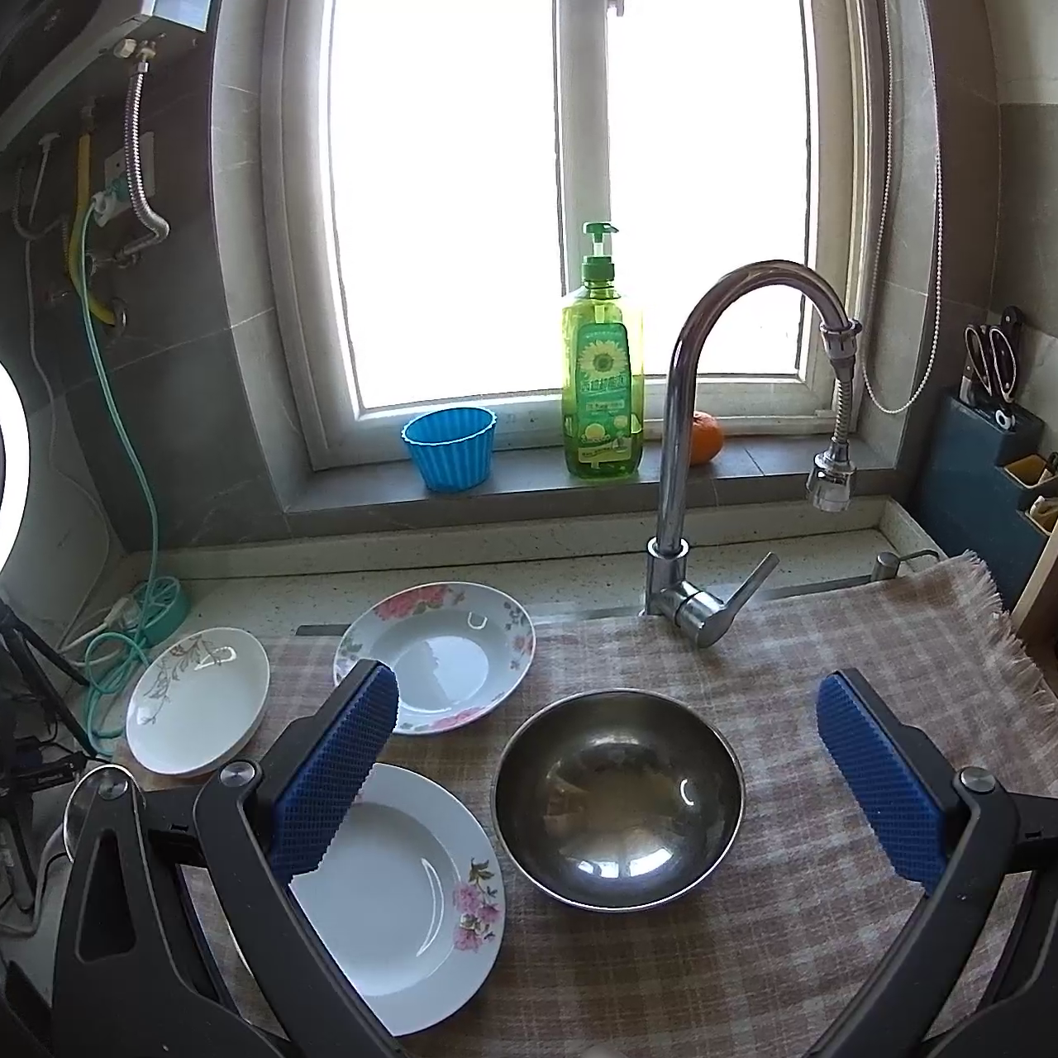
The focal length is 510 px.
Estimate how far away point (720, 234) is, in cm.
59.2
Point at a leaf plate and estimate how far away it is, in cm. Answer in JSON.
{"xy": [197, 699], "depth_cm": 35.9}
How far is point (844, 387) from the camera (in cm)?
42.1
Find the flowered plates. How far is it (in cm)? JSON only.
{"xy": [404, 893], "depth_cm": 24.4}
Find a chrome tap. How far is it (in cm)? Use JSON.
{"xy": [679, 460], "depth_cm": 39.3}
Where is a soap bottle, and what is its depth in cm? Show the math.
Pixel: (602, 373)
Opposite edges: (562, 350), (640, 350)
Apparent span = 640 - 562 = 78 px
Actual span ≈ 8.1 cm
Distance = focal length * actual span / apparent span = 510 * 8.1 / 78 = 53.0 cm
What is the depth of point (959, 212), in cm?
40.7
